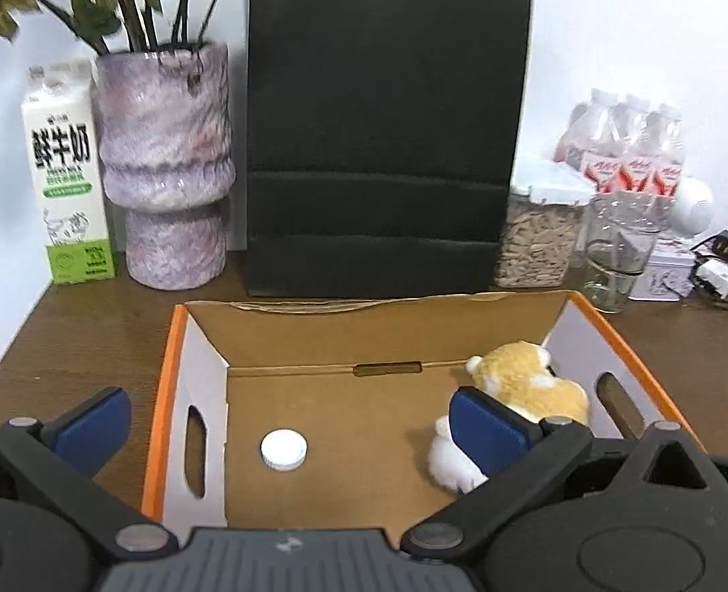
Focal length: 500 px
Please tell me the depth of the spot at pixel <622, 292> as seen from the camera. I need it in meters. approximately 0.533 meters
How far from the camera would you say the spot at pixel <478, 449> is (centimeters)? approximately 12.7 centimeters
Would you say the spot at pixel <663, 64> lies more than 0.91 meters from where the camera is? no
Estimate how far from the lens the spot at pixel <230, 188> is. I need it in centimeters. approximately 51.5 centimeters
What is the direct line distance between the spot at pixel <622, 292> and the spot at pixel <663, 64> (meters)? approximately 0.321 meters
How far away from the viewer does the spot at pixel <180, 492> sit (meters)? approximately 0.241 meters
